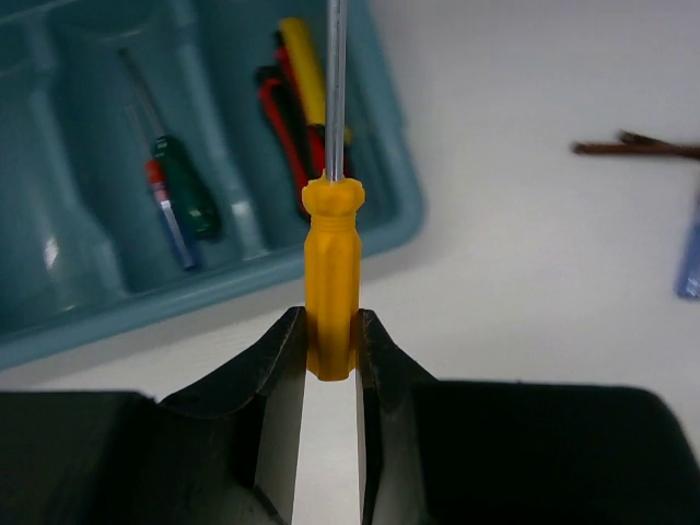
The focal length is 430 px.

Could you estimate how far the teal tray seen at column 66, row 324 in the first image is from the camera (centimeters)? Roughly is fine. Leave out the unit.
31
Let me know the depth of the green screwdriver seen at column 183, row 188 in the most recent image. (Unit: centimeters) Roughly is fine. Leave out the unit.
37
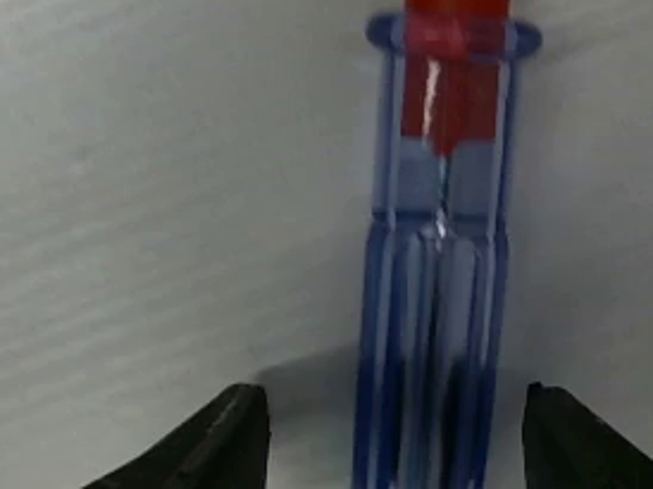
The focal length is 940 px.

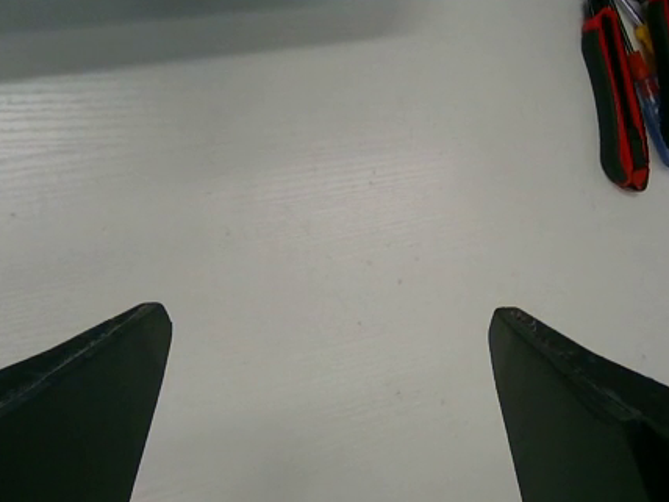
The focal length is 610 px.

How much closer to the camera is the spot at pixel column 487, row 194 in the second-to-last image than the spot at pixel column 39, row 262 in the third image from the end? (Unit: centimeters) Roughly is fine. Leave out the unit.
24
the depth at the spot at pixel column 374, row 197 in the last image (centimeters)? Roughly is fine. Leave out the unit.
40
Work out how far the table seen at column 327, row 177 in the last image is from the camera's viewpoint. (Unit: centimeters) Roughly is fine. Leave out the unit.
39
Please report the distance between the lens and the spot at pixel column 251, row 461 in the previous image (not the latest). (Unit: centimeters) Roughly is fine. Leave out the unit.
13
